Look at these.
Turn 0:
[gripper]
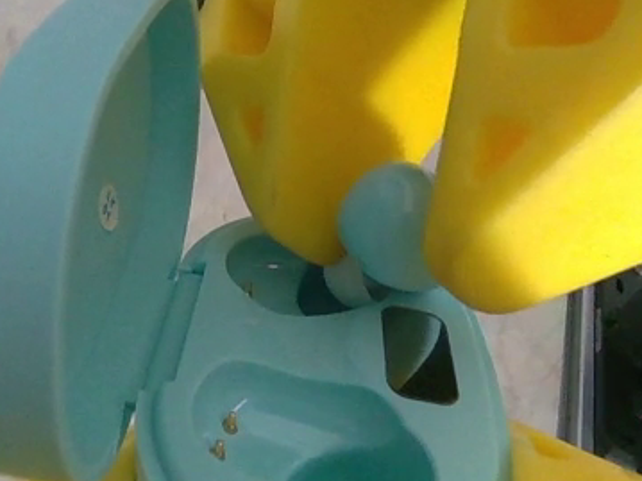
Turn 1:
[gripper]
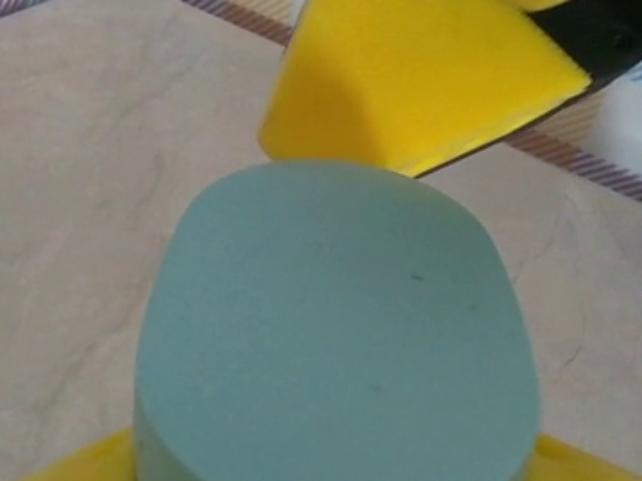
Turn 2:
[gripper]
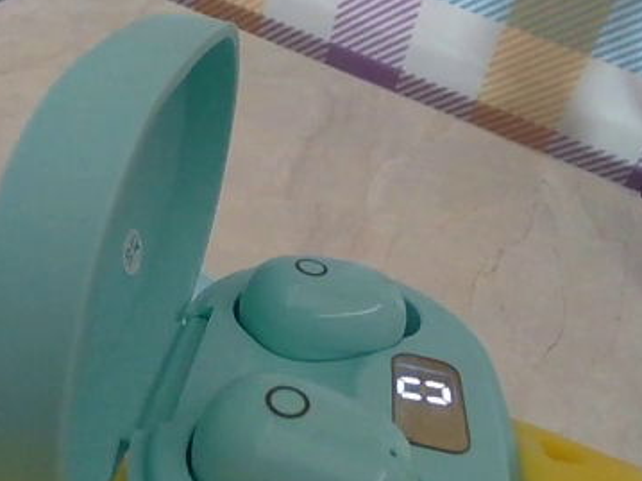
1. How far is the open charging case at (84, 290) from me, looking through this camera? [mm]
50 millimeters.
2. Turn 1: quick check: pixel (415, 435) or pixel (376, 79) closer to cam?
Pixel (415, 435).
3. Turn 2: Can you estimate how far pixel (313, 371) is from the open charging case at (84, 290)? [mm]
37 millimeters.
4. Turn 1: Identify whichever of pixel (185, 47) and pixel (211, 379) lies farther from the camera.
Pixel (185, 47).
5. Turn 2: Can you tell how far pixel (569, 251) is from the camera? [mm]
565 millimeters.
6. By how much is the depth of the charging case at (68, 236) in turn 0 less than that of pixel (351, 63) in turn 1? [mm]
58 millimeters.
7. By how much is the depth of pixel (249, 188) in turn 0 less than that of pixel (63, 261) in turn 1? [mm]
364 millimeters.
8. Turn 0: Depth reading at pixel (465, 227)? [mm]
64 millimeters.
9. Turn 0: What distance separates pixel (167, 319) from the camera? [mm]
81 millimeters.
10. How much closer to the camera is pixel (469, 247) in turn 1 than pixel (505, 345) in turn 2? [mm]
393 millimeters.
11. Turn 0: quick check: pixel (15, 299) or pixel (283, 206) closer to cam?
Pixel (15, 299).
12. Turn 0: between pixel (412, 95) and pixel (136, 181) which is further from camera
Pixel (412, 95).
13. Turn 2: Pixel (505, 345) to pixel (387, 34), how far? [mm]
406 millimeters.
